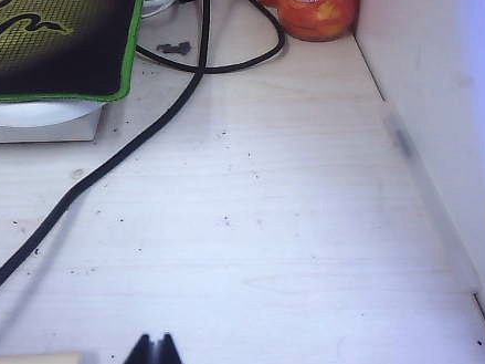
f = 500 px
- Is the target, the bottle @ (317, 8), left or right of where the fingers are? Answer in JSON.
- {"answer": "right"}
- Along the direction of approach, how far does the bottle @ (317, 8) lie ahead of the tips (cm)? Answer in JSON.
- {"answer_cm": 35.2}
